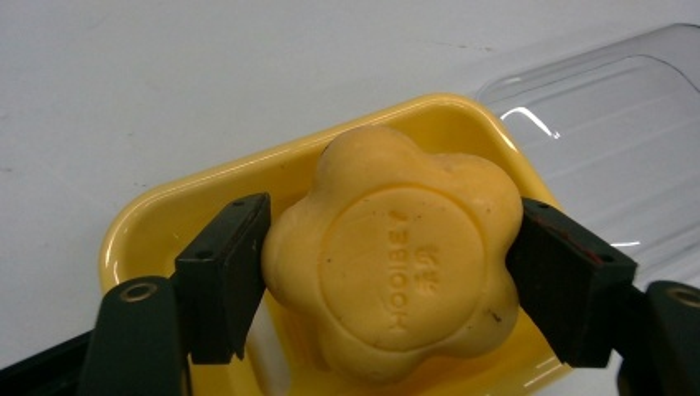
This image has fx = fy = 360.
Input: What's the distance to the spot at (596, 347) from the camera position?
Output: Approximately 73 mm.
